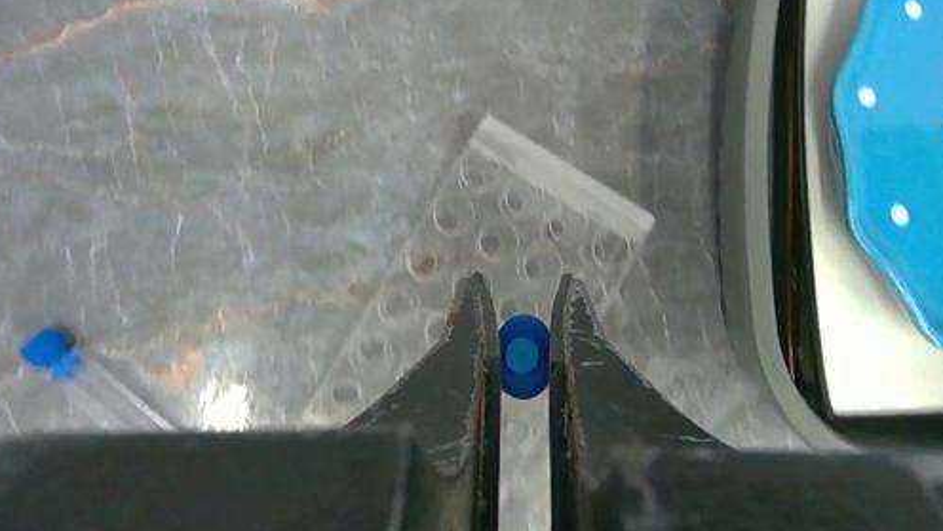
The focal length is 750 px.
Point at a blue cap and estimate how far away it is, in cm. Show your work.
Pixel: (50, 354)
Endpoints: (36, 335), (75, 374)
Size in the image = √((75 - 36)² + (374 - 335)²) = 55 px
Real size ≈ 1.9 cm
Depth = focal length · real size / size in the image = 750 · 1.9 / 55 = 25.9 cm
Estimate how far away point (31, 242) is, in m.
0.267
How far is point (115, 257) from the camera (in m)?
0.272
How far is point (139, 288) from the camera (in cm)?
27.3
